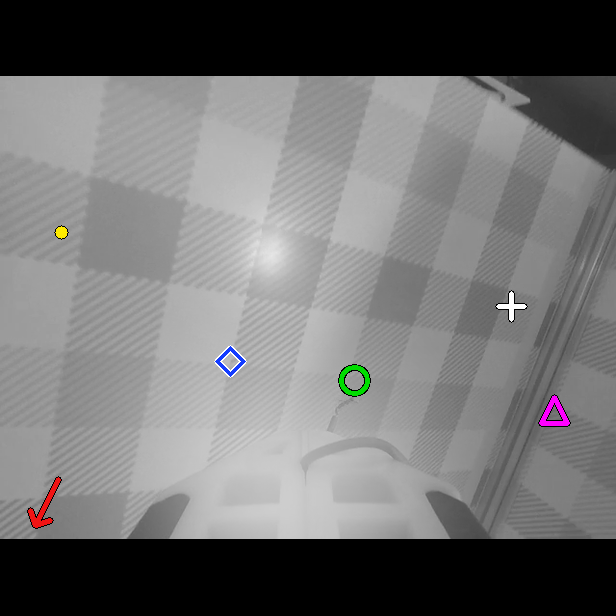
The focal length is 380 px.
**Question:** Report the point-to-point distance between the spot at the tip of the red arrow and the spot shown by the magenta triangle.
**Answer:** ~82.7 cm

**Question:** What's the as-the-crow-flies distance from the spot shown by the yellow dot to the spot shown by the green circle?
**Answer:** ~40.5 cm

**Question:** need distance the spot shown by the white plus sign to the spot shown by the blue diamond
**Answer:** ~49.7 cm

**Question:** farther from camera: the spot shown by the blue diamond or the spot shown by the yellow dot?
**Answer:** The spot shown by the blue diamond

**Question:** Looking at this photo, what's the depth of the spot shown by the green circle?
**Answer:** ~55.3 cm

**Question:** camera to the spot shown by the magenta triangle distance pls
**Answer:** ~70.5 cm

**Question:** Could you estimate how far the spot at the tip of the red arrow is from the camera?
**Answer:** ~41.8 cm

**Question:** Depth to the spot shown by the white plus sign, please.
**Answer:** ~65.6 cm

